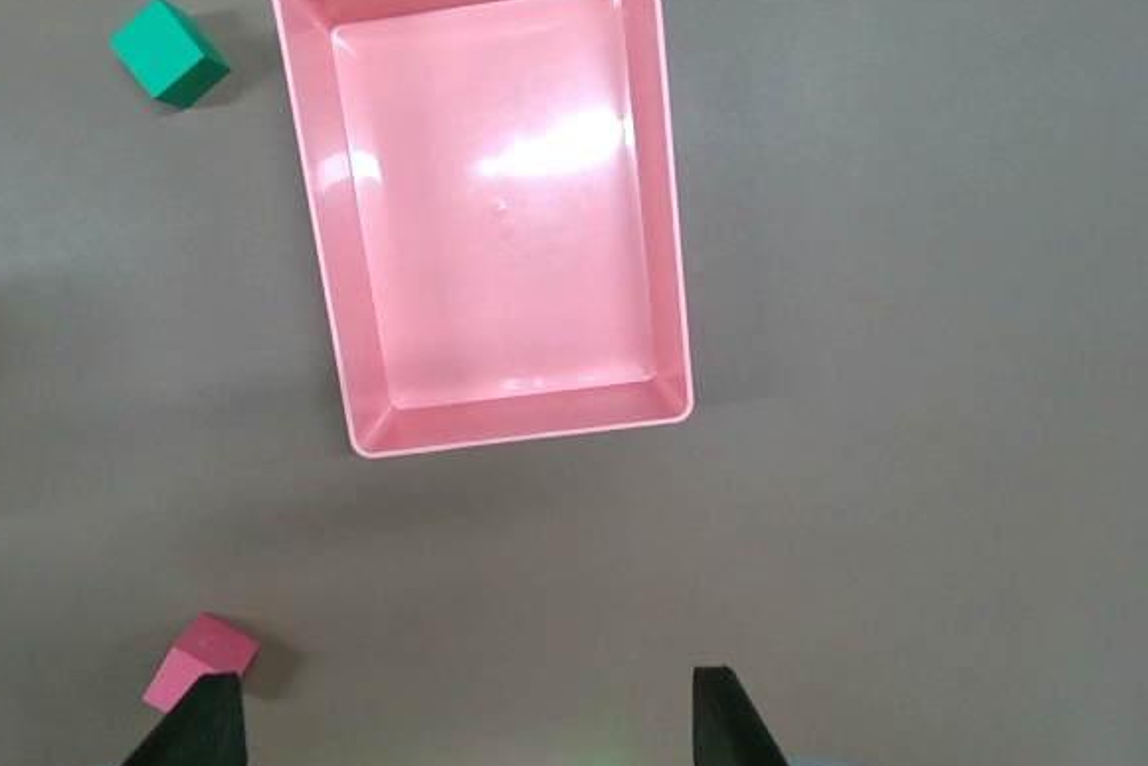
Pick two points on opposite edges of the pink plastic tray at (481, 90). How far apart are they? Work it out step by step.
Actual size: about 24.4 cm
Edge pixels: (314, 212), (671, 167)
Apparent size = sqrt((671 - 314)^2 + (212 - 167)^2) = 360 px
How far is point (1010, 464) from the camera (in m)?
0.641
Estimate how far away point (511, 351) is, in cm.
62.7
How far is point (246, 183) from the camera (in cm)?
60.0
